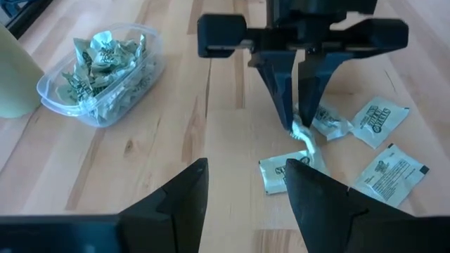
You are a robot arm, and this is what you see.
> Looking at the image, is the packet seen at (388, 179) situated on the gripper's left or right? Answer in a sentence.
It's right for the packet seen at (388, 179).
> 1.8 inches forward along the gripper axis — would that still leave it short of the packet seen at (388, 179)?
Yes
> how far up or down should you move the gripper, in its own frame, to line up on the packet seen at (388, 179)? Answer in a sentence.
You need 2.0 inches down.
